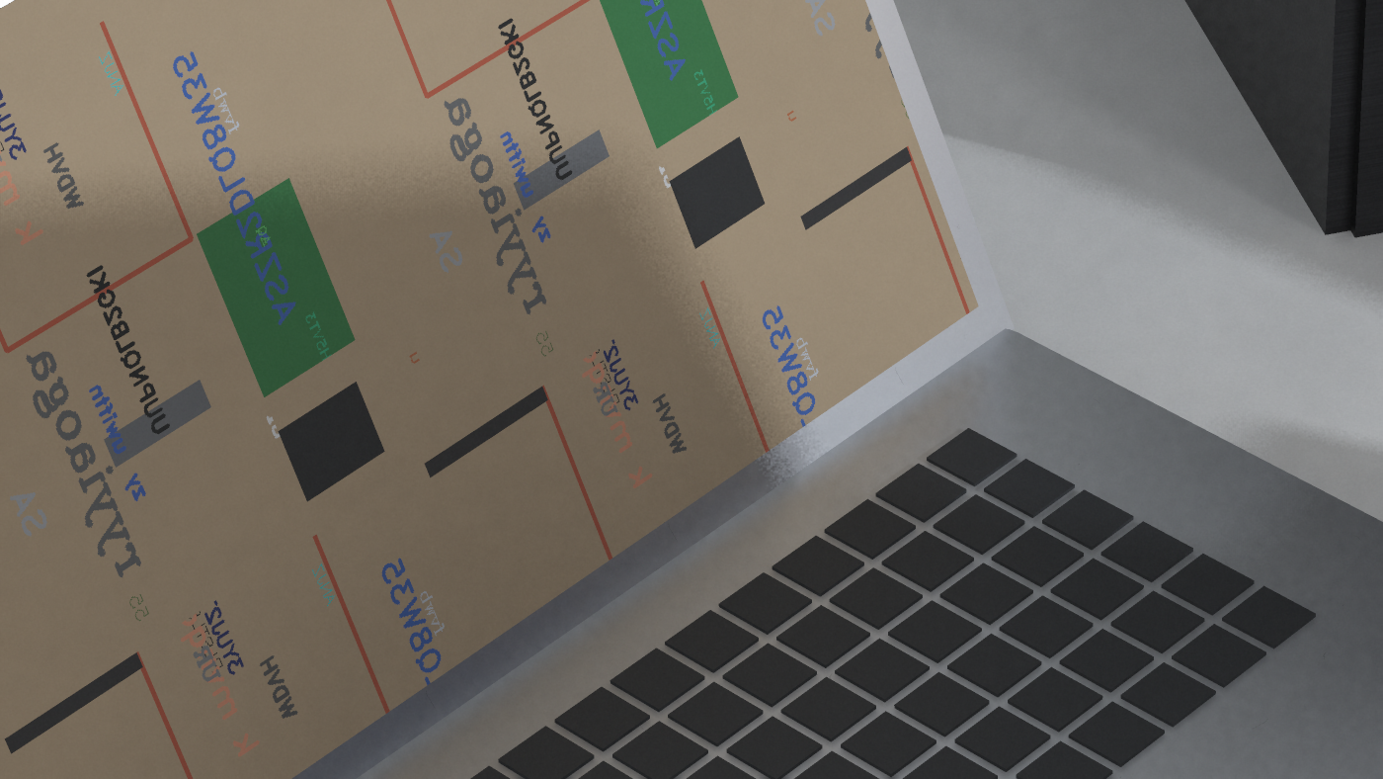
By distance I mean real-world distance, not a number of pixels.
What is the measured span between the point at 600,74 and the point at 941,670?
166 millimetres

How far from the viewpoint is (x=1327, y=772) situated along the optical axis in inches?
52.75

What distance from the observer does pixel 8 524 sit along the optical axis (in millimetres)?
1286

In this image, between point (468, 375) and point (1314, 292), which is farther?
point (1314, 292)

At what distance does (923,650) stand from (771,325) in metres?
0.100

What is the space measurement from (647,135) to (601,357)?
56 mm

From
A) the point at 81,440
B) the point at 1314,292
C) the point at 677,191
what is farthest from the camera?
the point at 1314,292

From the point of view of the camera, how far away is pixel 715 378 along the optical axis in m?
1.417

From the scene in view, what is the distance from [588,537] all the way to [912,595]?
0.080m

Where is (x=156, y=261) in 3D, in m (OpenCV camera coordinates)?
(-0.122, -0.029, 1.310)

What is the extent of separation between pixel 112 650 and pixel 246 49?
0.142 meters

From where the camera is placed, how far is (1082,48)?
160.2cm

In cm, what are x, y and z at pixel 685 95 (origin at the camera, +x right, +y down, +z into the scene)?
(-0.2, -7.2, 141.0)

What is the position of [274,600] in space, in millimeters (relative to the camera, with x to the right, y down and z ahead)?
(-97, 49, 1333)

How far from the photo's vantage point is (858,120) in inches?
56.95

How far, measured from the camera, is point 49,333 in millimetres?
1292

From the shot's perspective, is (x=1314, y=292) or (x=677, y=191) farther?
(x=1314, y=292)

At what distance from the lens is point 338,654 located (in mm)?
1345

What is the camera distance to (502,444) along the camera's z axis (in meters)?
1.375

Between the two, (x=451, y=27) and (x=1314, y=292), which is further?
(x=1314, y=292)

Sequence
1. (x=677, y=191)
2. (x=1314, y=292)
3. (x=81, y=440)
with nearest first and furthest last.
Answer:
(x=81, y=440)
(x=677, y=191)
(x=1314, y=292)

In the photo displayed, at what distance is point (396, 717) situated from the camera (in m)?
1.356

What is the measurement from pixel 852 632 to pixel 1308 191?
22.7 cm
